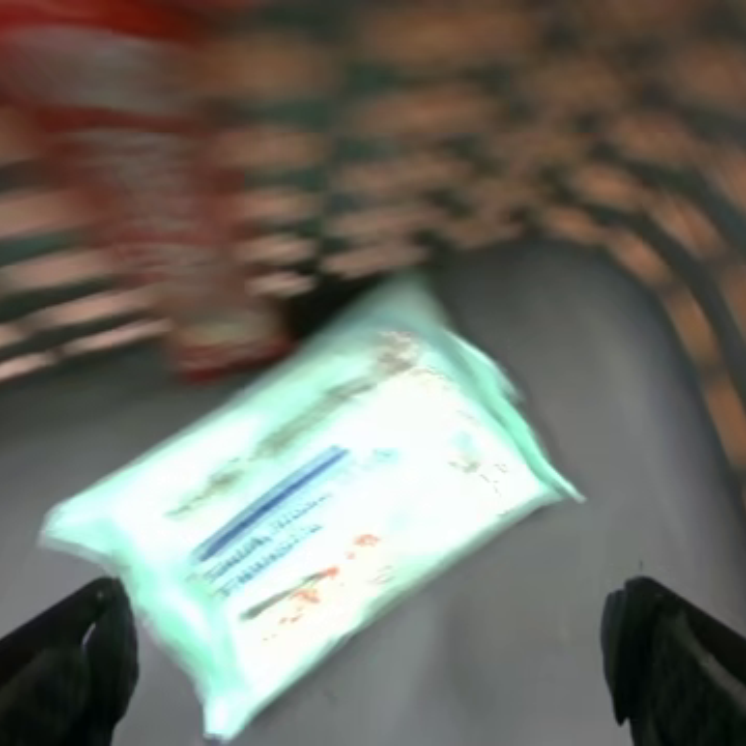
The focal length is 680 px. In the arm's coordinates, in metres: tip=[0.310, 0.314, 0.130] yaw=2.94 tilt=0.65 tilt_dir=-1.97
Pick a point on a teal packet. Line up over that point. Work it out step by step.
Teal packet: pixel (297, 510)
Spot straight below the gripper: (325, 557)
Gap right in the picture ≈ -0.008 m
Gap up in the picture ≈ 0.012 m
Picture right, in the arm's axes = (cos(yaw), sin(yaw)) = (cos(2.94), sin(2.94)) = (-0.980, 0.200)
Picture up, in the arm's axes = (-sin(yaw), cos(yaw)) = (-0.200, -0.980)
Move = gap right × picture right + gap up × picture up = -0.008 × (-0.980, 0.200) + 0.012 × (-0.200, -0.980) = (0.005, -0.013) m
New position = tip + move = (0.310, 0.314) + (0.005, -0.013) = (0.315, 0.301) m
Length of the move = √(0.005² + (-0.013)²) = 0.014 m
Lined up before moving (within 0.02 m)? 0.014 < 0.02, so yes
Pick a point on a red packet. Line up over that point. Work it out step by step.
Red packet: pixel (83, 61)
Spot straight below the gripper: (325, 557)
Gap right in the picture ≈ -0.041 m
Gap up in the picture ≈ 0.071 m
Picture right, in the arm's axes = (cos(yaw), sin(yaw)) = (cos(2.94), sin(2.94)) = (-0.980, 0.200)
Picture up, in the arm's axes = (-sin(yaw), cos(yaw)) = (-0.200, -0.980)
Move = gap right × picture right + gap up × picture up = -0.041 × (-0.980, 0.200) + 0.071 × (-0.200, -0.980) = (0.026, -0.078) m
New position = tip + move = (0.310, 0.314) + (0.026, -0.078) = (0.336, 0.236) m
Length of the move = √(0.026² + (-0.078)²) = 0.082 m
Lined up before moving (within 0.02 m)? 0.082 ≥ 0.02, so no
